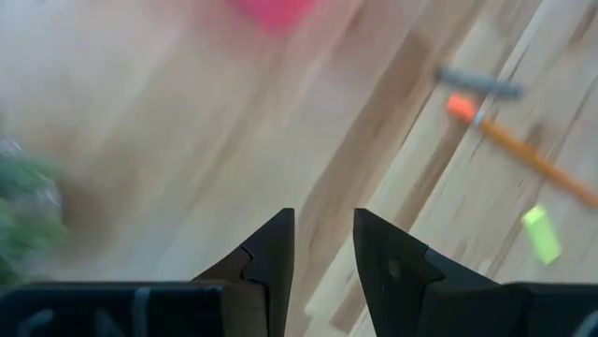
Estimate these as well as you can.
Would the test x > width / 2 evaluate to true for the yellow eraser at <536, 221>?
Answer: yes
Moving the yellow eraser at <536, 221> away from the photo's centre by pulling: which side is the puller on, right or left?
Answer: right
